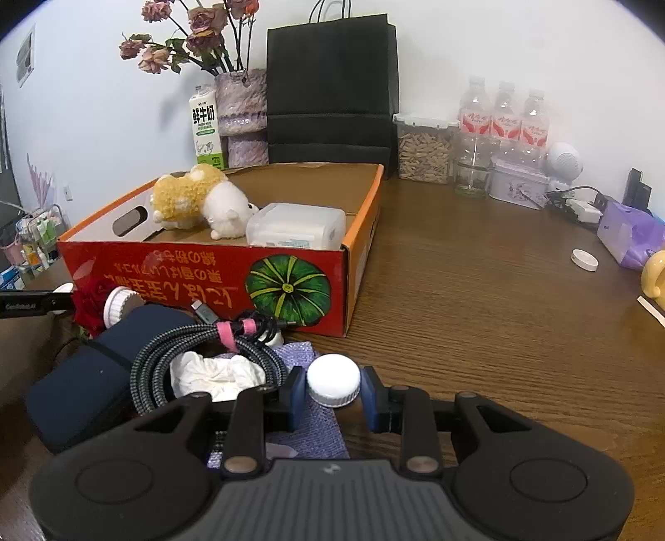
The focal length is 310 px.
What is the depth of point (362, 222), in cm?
20.7
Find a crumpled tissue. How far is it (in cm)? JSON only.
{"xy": [216, 375], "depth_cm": 16.1}
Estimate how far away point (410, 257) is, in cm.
31.0
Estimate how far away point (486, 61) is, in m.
0.423
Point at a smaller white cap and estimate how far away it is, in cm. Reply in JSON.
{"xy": [333, 380], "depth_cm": 14.1}
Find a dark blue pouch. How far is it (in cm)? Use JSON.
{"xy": [87, 383], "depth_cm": 13.4}
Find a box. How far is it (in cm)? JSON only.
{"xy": [208, 279], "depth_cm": 21.0}
